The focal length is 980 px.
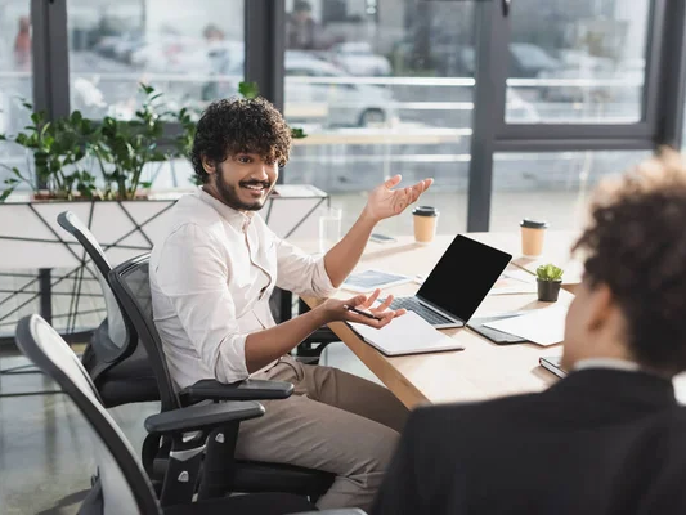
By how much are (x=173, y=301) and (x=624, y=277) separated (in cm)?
130

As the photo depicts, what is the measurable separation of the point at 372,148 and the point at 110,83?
1197mm

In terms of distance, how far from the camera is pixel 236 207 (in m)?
2.31

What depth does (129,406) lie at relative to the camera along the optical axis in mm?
3635

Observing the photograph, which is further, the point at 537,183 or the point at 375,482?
the point at 537,183

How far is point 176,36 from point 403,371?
101 inches

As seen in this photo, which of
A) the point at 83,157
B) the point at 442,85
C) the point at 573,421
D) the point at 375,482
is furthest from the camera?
the point at 442,85

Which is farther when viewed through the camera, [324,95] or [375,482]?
[324,95]

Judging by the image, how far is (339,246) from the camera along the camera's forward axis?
2590 millimetres

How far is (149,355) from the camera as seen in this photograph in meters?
2.02

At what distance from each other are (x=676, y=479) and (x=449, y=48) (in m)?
3.69

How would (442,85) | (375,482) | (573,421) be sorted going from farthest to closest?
(442,85)
(375,482)
(573,421)

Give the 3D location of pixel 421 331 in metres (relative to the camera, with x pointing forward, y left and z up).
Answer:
(2.25, -0.18, -0.17)

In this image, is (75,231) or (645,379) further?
(75,231)

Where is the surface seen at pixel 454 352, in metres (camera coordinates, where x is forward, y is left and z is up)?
(2.14, -0.25, -0.21)

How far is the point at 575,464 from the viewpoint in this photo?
98cm

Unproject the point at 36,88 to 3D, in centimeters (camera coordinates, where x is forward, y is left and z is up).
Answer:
(400, 125, 69)

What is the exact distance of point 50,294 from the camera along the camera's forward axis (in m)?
4.13

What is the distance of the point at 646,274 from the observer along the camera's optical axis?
0.98m

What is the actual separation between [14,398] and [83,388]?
247cm

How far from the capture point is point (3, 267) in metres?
3.59

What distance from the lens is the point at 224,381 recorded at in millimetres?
2056

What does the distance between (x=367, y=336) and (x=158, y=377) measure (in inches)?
18.7
